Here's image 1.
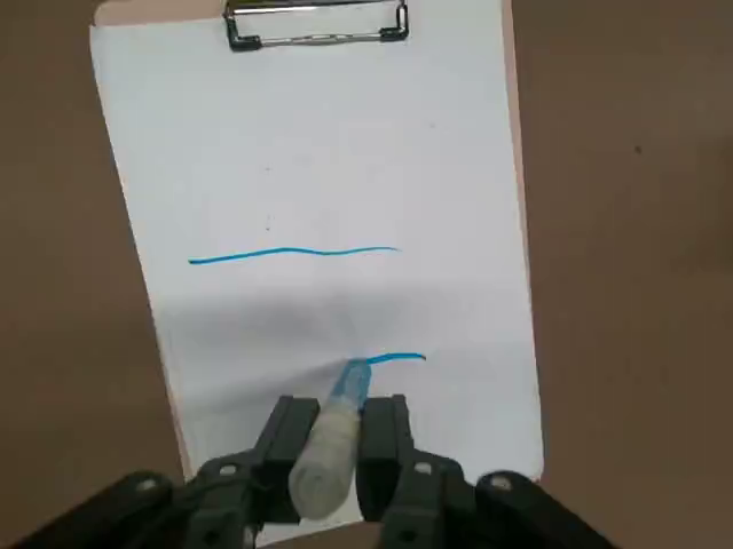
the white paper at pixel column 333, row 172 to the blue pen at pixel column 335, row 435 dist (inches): 6.4
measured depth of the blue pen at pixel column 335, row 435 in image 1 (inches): 4.7
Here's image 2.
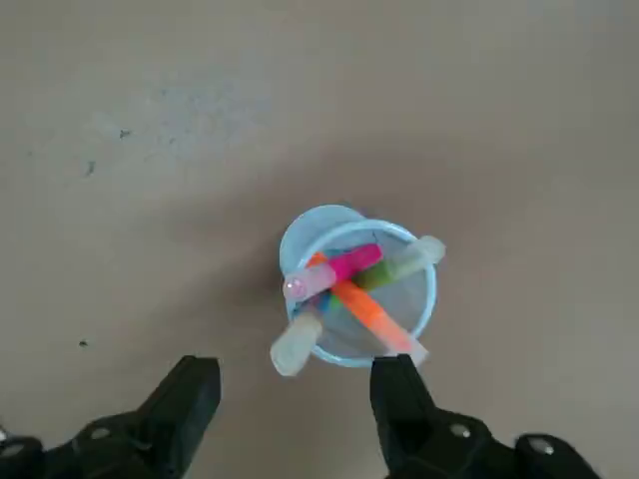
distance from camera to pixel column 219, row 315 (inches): 12.1
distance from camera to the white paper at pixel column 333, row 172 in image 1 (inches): 9.6
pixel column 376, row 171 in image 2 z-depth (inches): 12.0
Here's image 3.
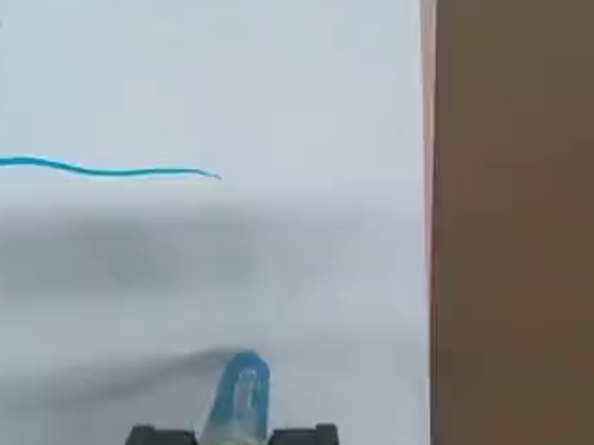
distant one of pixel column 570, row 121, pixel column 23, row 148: pixel column 570, row 121
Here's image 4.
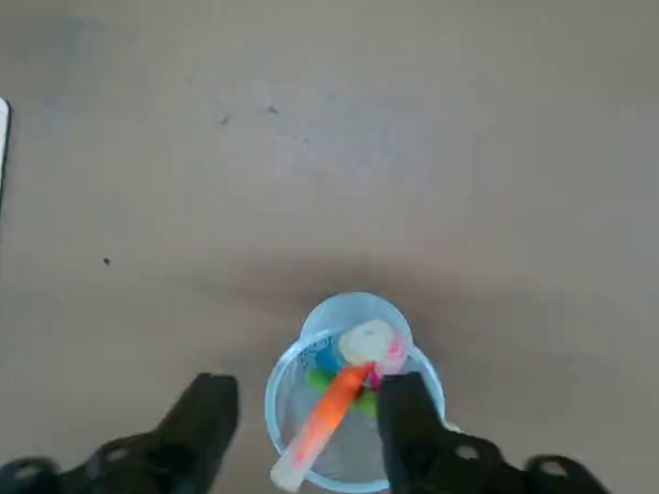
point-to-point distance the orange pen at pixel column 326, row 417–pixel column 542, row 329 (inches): 6.8
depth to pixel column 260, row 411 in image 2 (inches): 13.2
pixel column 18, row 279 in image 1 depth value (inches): 8.8
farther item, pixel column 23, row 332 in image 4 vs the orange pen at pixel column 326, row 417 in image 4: pixel column 23, row 332 in image 4
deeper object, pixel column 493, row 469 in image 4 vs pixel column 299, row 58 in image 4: pixel column 299, row 58 in image 4
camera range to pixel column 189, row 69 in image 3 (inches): 9.6
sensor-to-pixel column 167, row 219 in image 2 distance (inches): 11.2
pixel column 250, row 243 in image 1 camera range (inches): 9.5
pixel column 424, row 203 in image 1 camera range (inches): 10.1
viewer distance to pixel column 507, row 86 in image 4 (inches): 11.1
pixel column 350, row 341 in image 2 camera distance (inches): 9.7
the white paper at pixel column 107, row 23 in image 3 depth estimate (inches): 9.2
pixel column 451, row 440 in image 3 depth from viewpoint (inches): 11.7
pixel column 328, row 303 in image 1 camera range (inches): 10.0
